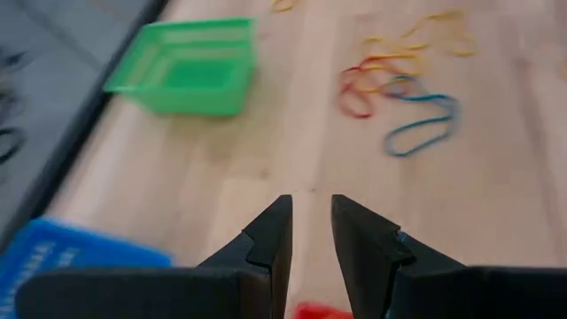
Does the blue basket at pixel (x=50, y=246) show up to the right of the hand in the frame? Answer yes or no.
No
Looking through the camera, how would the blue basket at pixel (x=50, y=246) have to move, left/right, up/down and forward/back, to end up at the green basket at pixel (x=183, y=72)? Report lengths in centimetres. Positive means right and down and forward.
7.8, -20.0, 12.9
